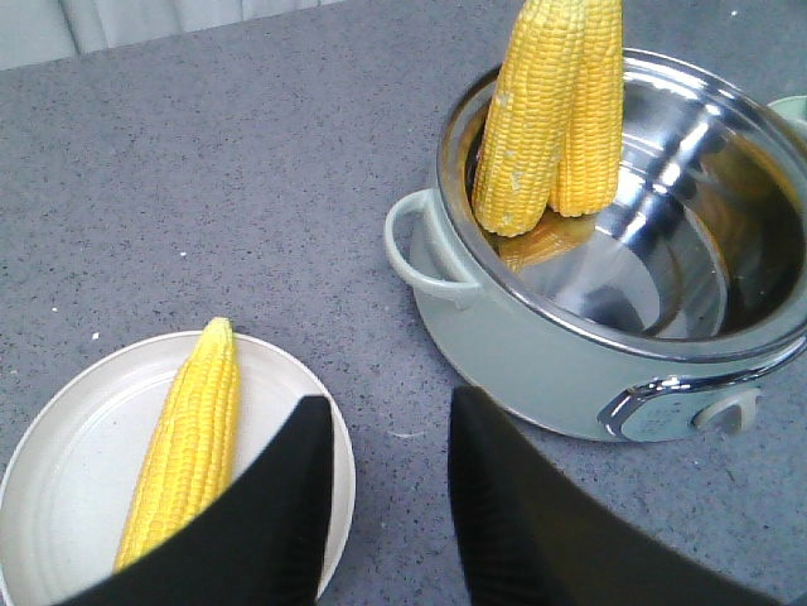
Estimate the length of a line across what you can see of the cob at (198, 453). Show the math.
Physical size ~ 4.5 cm
Edge pixels: (151, 438), (231, 464)
Apparent size = sqrt((231 - 151)**2 + (464 - 438)**2) = 84 px
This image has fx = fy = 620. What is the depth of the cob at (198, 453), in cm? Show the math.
Depth = focal length * physical size / apparent size = 620 * 4.5 / 84 = 33.2 cm
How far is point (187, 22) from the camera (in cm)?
60.8
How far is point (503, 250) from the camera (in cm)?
44.1
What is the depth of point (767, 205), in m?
0.396
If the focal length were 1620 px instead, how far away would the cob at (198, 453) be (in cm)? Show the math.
Depth = focal length * physical size / apparent size = 1620 * 4.5 / 84 = 86.8 cm
